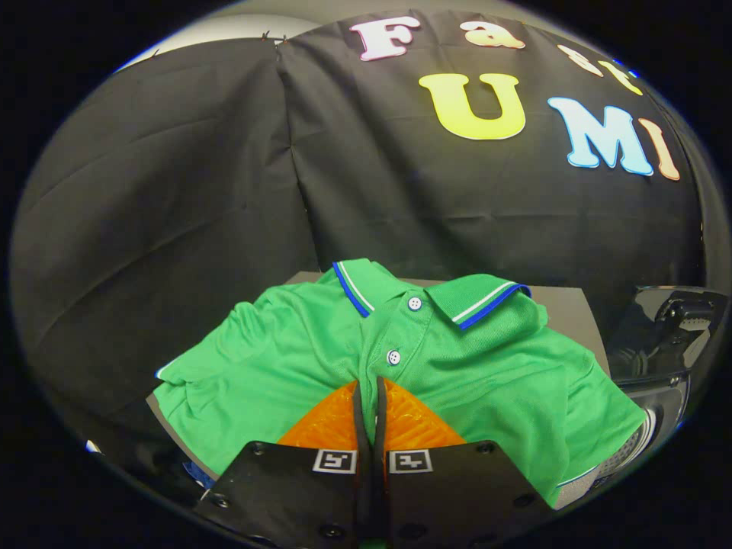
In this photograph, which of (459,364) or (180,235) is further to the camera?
(180,235)

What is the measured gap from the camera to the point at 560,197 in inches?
21.68

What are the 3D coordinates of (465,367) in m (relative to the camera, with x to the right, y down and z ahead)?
(0.064, 0.069, 0.142)

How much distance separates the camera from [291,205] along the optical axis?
712mm

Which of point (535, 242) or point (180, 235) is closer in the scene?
point (180, 235)

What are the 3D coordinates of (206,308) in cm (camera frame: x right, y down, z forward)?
(-42.4, 9.7, 55.9)

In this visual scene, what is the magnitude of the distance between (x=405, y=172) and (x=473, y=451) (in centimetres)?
79.6

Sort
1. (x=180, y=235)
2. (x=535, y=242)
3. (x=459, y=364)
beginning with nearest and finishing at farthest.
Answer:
(x=459, y=364) < (x=180, y=235) < (x=535, y=242)

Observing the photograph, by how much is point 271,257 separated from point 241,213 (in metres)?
0.174

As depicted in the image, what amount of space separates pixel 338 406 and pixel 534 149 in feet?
2.770

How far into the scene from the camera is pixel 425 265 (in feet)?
2.772

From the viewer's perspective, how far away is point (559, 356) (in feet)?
0.411

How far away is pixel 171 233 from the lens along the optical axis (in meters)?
0.458

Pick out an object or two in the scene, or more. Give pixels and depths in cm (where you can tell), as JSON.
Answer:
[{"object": "green polo shirt", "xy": [491, 366]}, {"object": "washing machine", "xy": [670, 381]}, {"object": "black cloth wall", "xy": [186, 213], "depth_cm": 47.7}]

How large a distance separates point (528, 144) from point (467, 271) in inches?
21.05

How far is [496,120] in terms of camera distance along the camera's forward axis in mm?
543

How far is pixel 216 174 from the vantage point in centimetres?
51.2

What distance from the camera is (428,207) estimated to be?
75.0 cm
